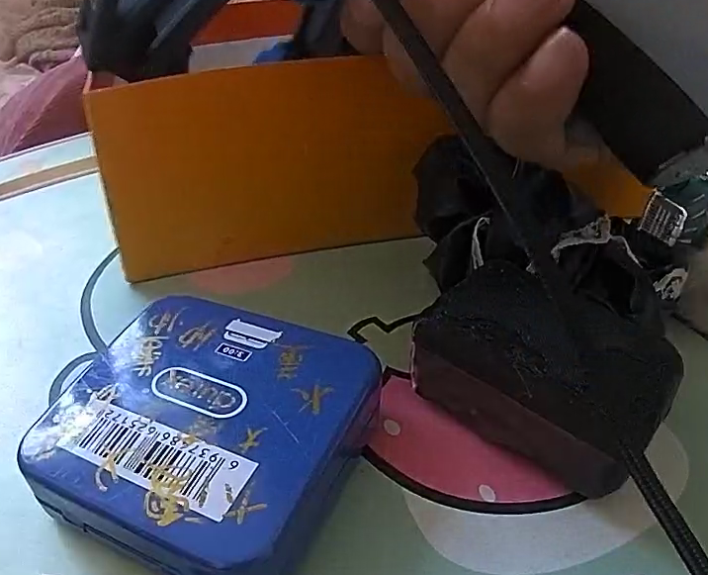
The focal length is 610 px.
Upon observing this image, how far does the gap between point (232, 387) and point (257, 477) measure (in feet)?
0.085

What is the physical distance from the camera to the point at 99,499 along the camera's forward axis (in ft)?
0.371

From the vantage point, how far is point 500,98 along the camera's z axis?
5.14 inches

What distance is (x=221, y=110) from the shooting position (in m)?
0.179

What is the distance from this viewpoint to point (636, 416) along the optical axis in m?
0.133

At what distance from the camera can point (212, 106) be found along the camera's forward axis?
0.580 feet

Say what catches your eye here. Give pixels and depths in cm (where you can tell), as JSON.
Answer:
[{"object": "orange box", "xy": [241, 185], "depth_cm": 20.0}, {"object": "blue tin", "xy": [202, 431], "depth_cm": 12.7}, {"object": "black pouch", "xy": [550, 383], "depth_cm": 13.8}, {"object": "green toy car", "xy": [686, 209]}]

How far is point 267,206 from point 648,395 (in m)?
0.136

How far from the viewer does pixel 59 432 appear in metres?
0.126

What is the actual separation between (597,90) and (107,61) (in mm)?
139

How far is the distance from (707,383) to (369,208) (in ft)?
0.434

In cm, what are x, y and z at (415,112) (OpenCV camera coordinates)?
(2.0, -6.0, 19.9)

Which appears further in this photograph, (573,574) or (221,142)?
(221,142)

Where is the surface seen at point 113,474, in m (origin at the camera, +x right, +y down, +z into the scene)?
(-0.052, 0.038, 0.118)

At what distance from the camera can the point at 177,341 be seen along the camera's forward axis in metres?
0.149

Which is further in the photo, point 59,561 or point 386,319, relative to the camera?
point 386,319

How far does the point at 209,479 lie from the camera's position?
4.62 inches

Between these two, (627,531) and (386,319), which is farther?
(386,319)
